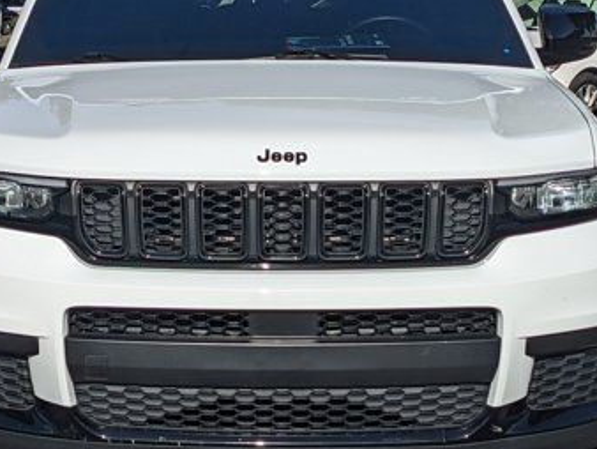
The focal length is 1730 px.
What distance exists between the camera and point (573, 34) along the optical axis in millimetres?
6147

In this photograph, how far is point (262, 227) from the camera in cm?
412

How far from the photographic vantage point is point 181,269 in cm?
410

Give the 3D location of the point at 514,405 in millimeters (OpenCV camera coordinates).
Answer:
(524, 439, 4210)

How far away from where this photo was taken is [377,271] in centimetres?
411

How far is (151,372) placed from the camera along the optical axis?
159 inches

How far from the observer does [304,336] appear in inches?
160

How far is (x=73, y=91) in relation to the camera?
483 cm

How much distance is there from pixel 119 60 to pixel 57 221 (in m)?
1.26

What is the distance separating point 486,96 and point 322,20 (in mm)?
977

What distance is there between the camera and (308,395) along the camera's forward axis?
4099 mm

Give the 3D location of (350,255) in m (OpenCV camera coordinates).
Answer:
(0.12, 0.07, 4.13)

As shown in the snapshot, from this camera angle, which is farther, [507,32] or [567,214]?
[507,32]

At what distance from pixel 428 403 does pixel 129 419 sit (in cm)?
72

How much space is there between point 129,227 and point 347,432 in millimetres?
715

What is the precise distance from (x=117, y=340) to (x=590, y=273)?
116 centimetres

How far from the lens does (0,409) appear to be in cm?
425

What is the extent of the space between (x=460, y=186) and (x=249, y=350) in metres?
0.64

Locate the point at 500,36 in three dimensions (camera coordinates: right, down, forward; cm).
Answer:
(65, -61, 559)

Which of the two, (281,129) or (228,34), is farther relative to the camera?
(228,34)
